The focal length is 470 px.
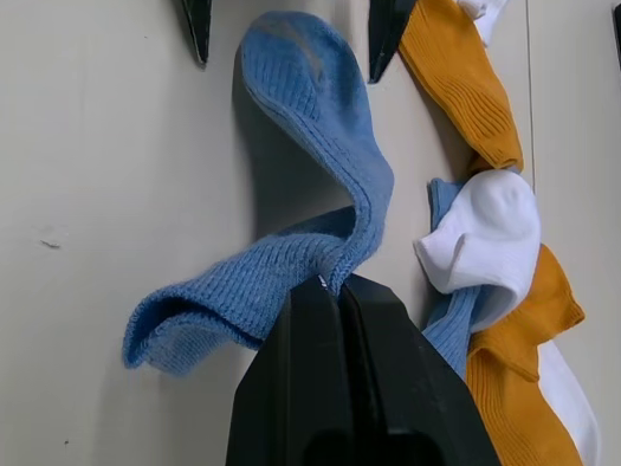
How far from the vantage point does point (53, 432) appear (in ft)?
0.428

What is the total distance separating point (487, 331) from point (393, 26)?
0.154 metres

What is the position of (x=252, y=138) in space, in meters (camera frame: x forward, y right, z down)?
(0.193, -0.024, -0.039)

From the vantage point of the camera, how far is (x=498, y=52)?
1.110ft

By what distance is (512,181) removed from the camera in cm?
26.1

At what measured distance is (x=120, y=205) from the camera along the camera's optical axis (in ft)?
0.506

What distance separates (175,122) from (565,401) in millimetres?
278

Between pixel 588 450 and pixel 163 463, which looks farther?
pixel 588 450

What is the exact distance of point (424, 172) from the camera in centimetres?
26.3

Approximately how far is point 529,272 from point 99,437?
20.3cm

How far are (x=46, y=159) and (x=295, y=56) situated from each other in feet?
0.321

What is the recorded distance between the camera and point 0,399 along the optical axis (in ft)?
0.409

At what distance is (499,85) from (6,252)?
28.9 cm

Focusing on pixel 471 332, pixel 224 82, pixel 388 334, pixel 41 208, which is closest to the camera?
pixel 388 334

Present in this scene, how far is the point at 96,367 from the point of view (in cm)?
14.0

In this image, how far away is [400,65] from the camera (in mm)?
267

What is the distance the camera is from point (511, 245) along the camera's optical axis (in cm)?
24.3

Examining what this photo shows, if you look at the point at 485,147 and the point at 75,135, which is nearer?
the point at 75,135

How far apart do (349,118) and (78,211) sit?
11.1 cm

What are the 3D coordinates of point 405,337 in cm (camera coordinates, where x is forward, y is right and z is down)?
(7.1, 1.4, 1.6)

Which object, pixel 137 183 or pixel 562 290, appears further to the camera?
pixel 562 290

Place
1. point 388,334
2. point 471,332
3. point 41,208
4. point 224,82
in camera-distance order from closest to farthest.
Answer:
point 388,334, point 41,208, point 224,82, point 471,332

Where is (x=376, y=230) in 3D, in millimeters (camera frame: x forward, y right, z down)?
(117, 16, -1)
